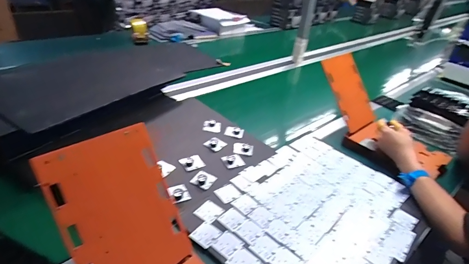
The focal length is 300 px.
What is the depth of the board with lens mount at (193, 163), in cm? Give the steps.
Endpoints: (178, 160), (205, 165)
True size ≈ 7.1 cm
Size in pixels = √((205 - 178)² + (165 - 160)²) = 27 px
Distance = focal length × true size / size in pixels = 300 × 7.1 / 27 = 78.9 cm
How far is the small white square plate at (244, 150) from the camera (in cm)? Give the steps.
Endpoints: (233, 147), (253, 151)
True size ≈ 5.8 cm
Size in pixels = √((253 - 233)² + (151 - 147)²) = 20 px
Distance = focal length × true size / size in pixels = 300 × 5.8 / 20 = 87.0 cm
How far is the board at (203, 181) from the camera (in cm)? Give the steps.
Endpoints: (194, 175), (212, 185)
True size ≈ 4.8 cm
Size in pixels = √((212 - 194)² + (185 - 175)²) = 21 px
Distance = focal length × true size / size in pixels = 300 × 4.8 / 21 = 68.6 cm
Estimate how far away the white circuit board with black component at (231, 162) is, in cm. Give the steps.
Endpoints: (221, 158), (245, 164)
True size ≈ 6.7 cm
Size in pixels = √((245 - 221)² + (164 - 158)²) = 25 px
Distance = focal length × true size / size in pixels = 300 × 6.7 / 25 = 80.4 cm
